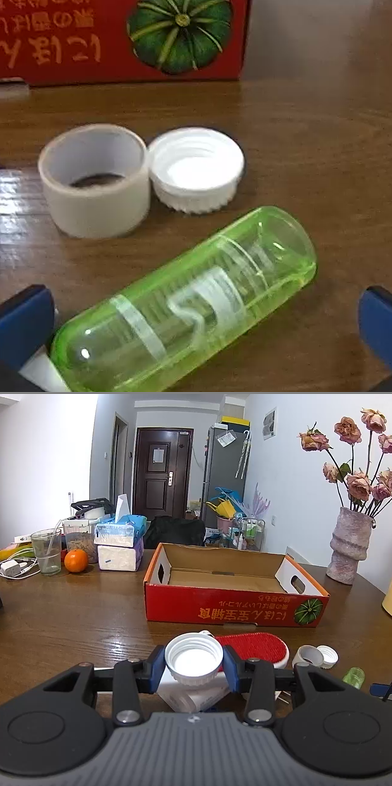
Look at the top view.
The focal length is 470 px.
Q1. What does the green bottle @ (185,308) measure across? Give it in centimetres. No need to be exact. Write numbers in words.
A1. Three centimetres.

